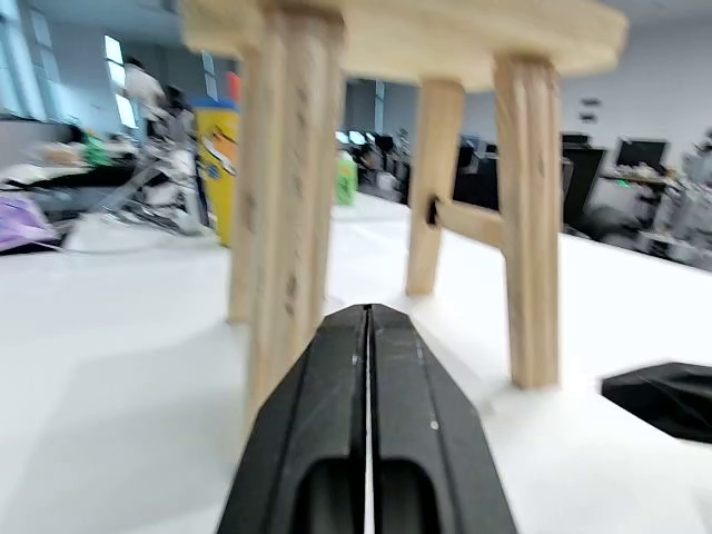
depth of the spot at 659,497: 179mm.
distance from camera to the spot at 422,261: 389mm.
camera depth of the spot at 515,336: 249mm.
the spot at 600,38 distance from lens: 181mm.
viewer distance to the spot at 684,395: 134mm.
